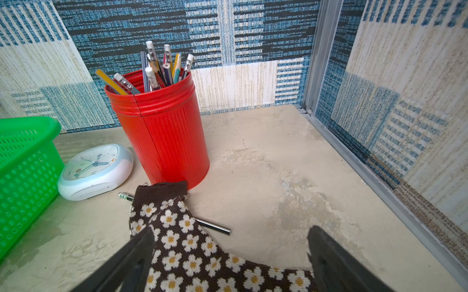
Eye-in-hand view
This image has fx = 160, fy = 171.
Determine whether a 40 mm forward translation of the gripper leaves the fingertips short of the point level with the loose pencil at <215, 227>. yes
Should the gripper move to the right or to the left in order to line up with the brown daisy sock at <192, 252>? left
Answer left or right: which side of the hand is the loose pencil at <215, 227> on in the photo? left
which way vertically in the image should the gripper go to move toward the brown daisy sock at <192, 252>, down or up? down
